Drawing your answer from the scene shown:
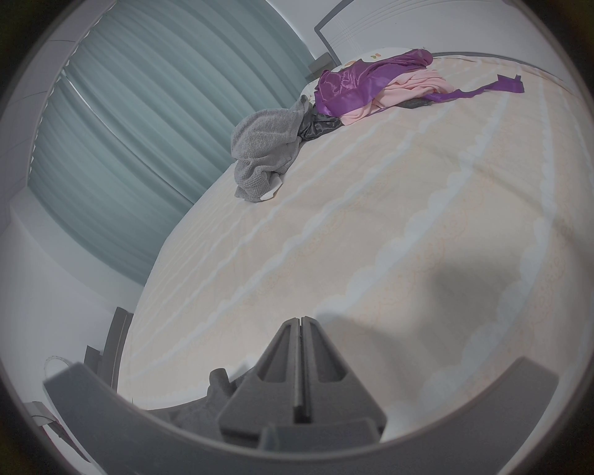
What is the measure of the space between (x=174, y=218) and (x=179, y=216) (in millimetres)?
70

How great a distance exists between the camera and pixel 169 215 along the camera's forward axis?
1312 mm

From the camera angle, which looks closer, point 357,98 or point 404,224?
point 404,224

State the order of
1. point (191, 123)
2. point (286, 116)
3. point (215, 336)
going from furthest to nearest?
point (191, 123), point (286, 116), point (215, 336)

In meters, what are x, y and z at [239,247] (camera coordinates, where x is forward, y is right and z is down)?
(0.225, -0.083, 0.014)

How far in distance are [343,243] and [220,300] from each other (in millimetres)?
159

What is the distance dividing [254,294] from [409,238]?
0.143 m

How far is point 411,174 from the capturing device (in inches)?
4.75

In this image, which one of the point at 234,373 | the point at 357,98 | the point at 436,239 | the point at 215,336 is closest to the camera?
the point at 436,239

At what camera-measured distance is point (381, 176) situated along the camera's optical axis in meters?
0.142

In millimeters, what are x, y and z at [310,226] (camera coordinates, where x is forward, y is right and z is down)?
(161, 14, -11)

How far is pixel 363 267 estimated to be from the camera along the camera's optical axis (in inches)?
4.15

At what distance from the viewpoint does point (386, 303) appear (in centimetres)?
8.4

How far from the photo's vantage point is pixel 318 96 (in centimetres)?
27.4

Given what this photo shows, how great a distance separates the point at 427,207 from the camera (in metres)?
0.097

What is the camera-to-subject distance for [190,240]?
47.1cm

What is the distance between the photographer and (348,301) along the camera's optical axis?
0.323ft

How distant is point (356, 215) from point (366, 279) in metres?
0.059

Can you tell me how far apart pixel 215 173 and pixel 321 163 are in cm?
133.3

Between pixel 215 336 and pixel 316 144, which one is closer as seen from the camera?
pixel 215 336

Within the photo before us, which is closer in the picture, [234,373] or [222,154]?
[234,373]

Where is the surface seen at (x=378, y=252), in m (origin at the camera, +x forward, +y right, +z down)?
(0.105, 0.057, 0.010)

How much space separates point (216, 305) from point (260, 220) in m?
0.133
